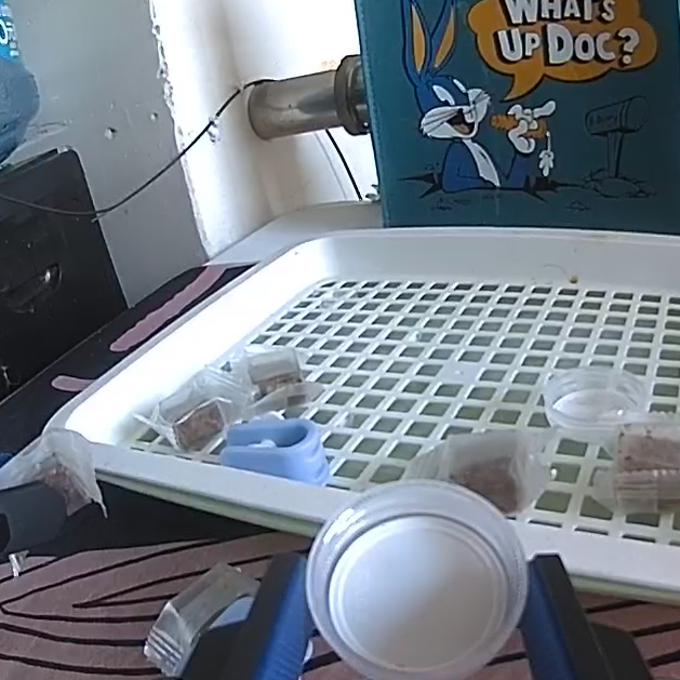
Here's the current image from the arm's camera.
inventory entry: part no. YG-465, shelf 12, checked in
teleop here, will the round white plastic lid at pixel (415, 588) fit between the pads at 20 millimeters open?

no

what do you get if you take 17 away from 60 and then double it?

you get 86, since 60 minus 17 is 43 and twice that is 86.

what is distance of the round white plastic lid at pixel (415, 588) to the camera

118 millimeters

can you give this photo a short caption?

gripper holding a round clear-walled cup by a tray

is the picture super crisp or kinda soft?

kinda soft and a bit grainy

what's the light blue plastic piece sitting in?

the white grid-bottomed tray

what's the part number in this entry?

YG-465

